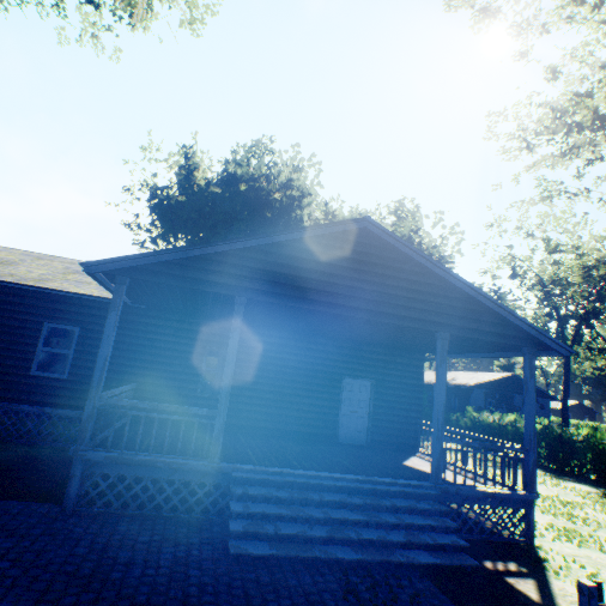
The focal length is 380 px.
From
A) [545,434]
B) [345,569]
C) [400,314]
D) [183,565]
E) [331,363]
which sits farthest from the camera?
[545,434]

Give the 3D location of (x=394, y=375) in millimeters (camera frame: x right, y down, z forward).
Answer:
(3346, 2646, 14470)

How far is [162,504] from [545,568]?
751 cm

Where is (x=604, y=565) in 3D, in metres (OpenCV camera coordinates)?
(6.31, 5.50, 8.64)

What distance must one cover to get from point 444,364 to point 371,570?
4642mm

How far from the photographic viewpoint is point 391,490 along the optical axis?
324 inches

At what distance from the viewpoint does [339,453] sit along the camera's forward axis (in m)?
11.5

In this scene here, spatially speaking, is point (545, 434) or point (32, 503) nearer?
point (32, 503)

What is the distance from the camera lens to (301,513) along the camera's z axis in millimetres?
7175

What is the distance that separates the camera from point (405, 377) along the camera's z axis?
1456cm

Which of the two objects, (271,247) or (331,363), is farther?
(331,363)

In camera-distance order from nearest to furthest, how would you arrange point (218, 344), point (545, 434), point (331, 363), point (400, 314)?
1. point (400, 314)
2. point (218, 344)
3. point (331, 363)
4. point (545, 434)

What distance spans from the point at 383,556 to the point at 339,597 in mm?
1485

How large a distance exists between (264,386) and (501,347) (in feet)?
24.0

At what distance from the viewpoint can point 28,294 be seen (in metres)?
11.6

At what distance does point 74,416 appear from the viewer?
11575mm

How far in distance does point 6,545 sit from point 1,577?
92 centimetres

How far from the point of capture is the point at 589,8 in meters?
14.6

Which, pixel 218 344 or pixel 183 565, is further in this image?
pixel 218 344

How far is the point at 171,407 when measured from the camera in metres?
7.72

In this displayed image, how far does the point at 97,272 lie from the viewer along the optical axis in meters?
7.22

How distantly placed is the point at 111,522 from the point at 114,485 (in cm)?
207

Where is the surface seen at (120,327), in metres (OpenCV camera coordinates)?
(-5.94, 0.78, 12.21)
